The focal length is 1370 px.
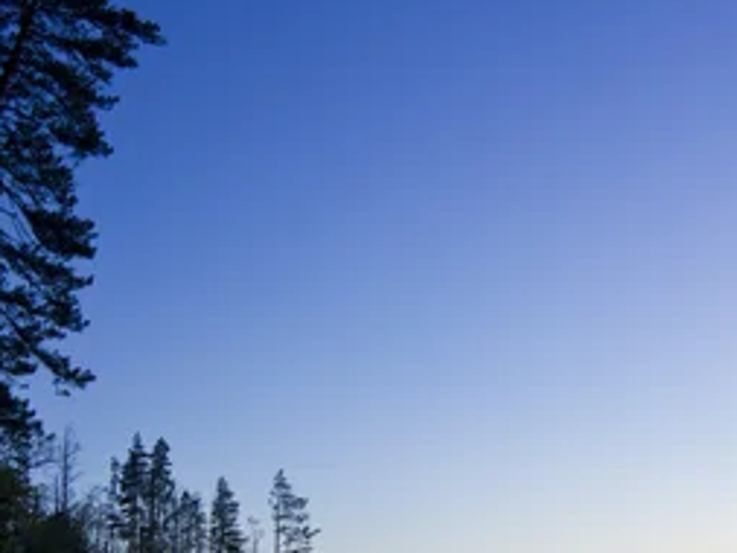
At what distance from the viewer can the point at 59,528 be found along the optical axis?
75.4m

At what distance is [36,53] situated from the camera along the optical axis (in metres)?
23.1

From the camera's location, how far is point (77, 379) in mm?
22645

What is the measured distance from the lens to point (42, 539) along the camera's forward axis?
69889 millimetres

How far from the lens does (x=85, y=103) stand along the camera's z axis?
23.1 metres

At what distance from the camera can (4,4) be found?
22894 millimetres

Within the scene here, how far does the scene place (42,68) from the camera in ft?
75.4
